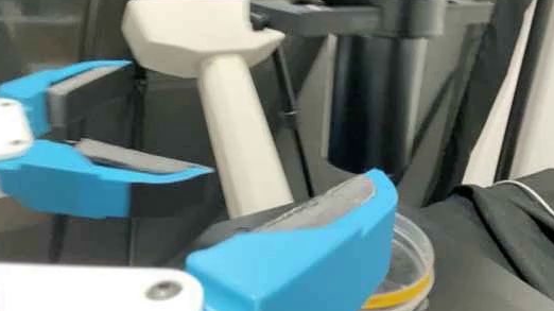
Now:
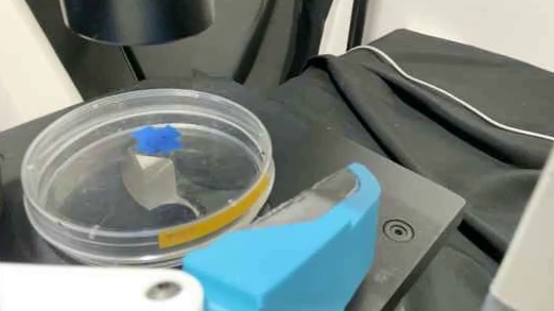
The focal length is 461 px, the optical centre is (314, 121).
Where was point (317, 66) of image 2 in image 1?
[462, 194]
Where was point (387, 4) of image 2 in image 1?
[539, 143]
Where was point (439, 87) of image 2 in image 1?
out of view
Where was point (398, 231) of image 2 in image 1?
out of view
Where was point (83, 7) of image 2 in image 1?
[338, 149]
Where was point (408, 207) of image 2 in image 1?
out of view
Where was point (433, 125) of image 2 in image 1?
out of view
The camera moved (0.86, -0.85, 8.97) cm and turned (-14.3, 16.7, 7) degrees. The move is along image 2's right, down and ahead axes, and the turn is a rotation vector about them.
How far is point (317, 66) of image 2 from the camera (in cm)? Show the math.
In image 1: (462, 194)
Lens distortion: small
Without the rotation = (462, 194) rotated by (14.3, -16.7, -7) degrees = (323, 67)
Disparity in x = 323 − 317 = 6 px, too small to triangulate
Depth ≈ 74.2 cm
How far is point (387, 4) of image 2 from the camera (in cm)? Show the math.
In image 1: (539, 143)
Lens distortion: small
Without the rotation = (539, 143) rotated by (14.3, -16.7, -7) degrees = (387, 11)
Disparity in y = 11 − 4 = 7 px, too small to triangulate
Depth ≈ 95.3 cm
